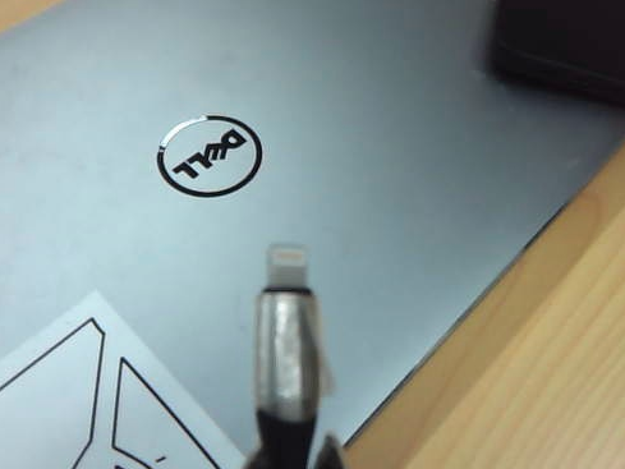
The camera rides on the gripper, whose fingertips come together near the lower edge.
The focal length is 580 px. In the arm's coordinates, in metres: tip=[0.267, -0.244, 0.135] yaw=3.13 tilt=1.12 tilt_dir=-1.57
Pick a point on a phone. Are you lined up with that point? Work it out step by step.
Phone: pixel (579, 26)
Going straight down, the gripper lands at: (296, 457)
Error right in the picture ~ 0.108 m
Error up in the picture ~ 0.205 m
Picture right, in the arm's axes = (cos(yaw), sin(yaw)) = (cos(3.13), sin(3.13)) = (-1.000, 0.012)
Picture up, in the arm's axes = (-sin(yaw), cos(yaw)) = (-0.012, -1.000)
Move = error right * picture right + error up * picture up = 0.108 * (-1.000, 0.012) + 0.205 * (-0.012, -1.000) = (-0.110, -0.204) m
Target = tip + move = (0.267, -0.244) + (-0.110, -0.204) = (0.157, -0.448) m
Distance to move = sqrt((-0.110)**2 + (-0.204)**2) = 0.232 m
Lined up (within 0.02 m)? 0.232 >= 0.02, so no
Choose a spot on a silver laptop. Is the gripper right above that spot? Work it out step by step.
Silver laptop: pixel (279, 82)
Going straight down, the gripper lands at: (296, 457)
Error right in the picture ~ -0.027 m
Error up in the picture ~ 0.170 m
Picture right, in the arm's axes = (cos(yaw), sin(yaw)) = (cos(3.13), sin(3.13)) = (-1.000, 0.012)
Picture up, in the arm's axes = (-sin(yaw), cos(yaw)) = (-0.012, -1.000)
Move = error right * picture right + error up * picture up = -0.027 * (-1.000, 0.012) + 0.170 * (-0.012, -1.000) = (0.025, -0.170) m
Target = tip + move = (0.267, -0.244) + (0.025, -0.170) = (0.292, -0.414) m
Distance to move = sqrt(0.025**2 + (-0.170)**2) = 0.172 m
Lined up (within 0.02 m)? 0.172 >= 0.02, so no
